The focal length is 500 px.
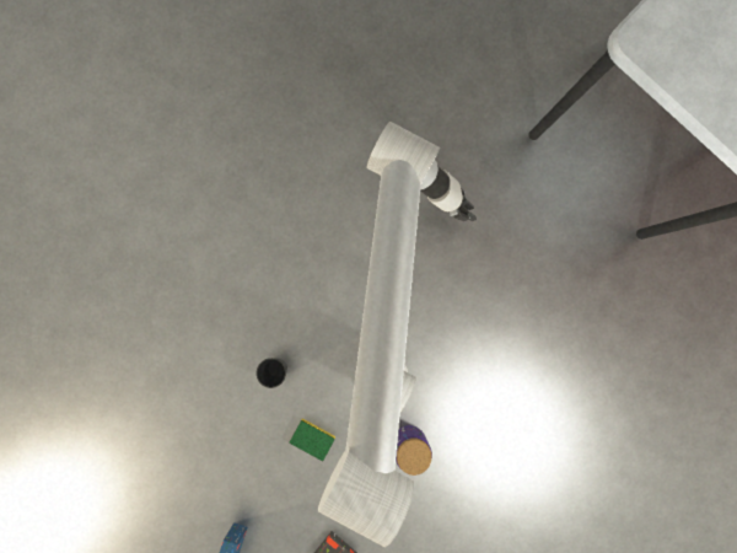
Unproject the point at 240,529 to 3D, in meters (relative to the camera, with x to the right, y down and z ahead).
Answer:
(-0.309, 0.607, 1.226)

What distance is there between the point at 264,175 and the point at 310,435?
664 mm

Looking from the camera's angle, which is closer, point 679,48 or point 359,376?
point 359,376

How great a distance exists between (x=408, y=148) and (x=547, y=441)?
84.3 cm

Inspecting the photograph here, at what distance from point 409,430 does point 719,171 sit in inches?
41.46

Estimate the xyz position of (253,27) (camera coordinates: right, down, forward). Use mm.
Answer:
(-301, -653, 1322)

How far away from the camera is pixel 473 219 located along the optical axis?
1.169 metres

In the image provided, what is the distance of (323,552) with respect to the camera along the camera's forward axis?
121.9 centimetres

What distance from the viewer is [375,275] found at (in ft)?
2.619

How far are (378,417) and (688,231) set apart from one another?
1.061 metres

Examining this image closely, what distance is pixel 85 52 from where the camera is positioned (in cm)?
131.3

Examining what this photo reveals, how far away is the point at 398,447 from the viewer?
45.17 inches

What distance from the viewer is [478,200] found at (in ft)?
4.271

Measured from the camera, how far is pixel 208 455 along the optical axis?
4.123 ft

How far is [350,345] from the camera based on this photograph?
1276 millimetres

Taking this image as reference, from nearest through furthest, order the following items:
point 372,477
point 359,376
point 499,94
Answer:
point 372,477
point 359,376
point 499,94

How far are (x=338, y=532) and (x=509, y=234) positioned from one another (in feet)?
2.824

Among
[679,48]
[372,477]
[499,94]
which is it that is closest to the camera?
[372,477]

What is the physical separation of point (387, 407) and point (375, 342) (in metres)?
0.096

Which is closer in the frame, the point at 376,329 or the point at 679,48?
the point at 376,329

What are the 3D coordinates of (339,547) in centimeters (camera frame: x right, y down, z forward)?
(-6.9, 65.0, 122.0)

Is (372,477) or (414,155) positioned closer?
(372,477)

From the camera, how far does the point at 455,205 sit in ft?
3.447
